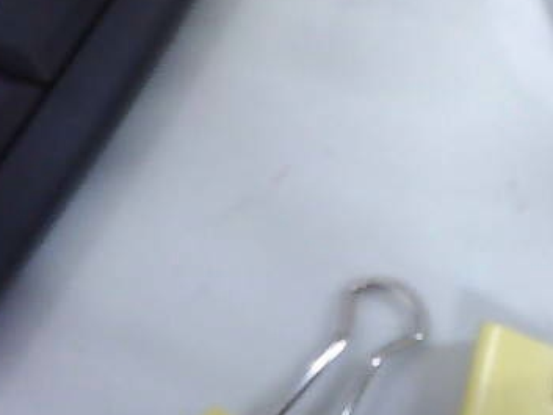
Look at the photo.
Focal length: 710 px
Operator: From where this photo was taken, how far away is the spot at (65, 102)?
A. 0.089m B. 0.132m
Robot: B.
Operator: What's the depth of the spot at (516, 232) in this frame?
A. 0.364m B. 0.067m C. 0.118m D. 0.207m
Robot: C.
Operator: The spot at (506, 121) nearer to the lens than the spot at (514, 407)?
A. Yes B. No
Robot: B.
